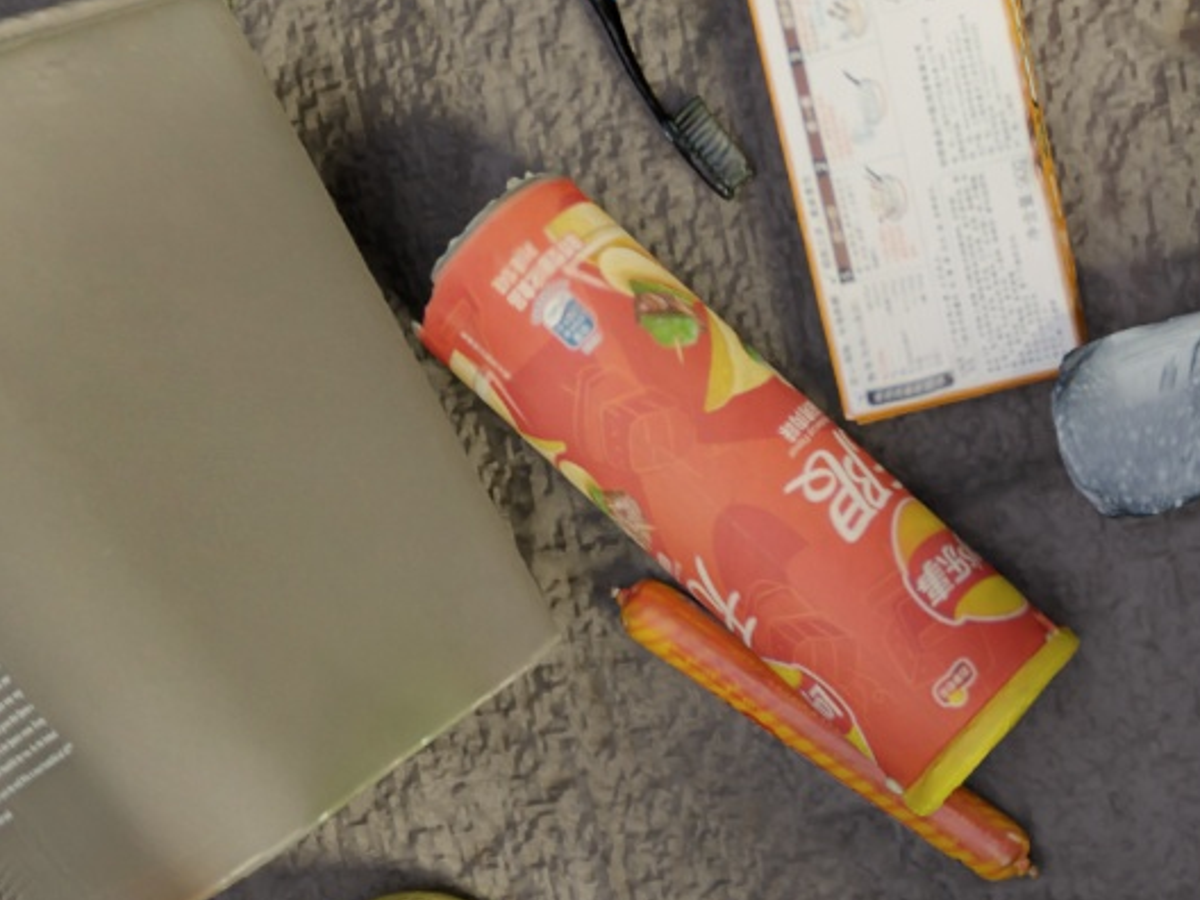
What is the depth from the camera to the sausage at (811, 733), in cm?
66.3
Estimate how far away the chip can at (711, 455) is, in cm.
62.9
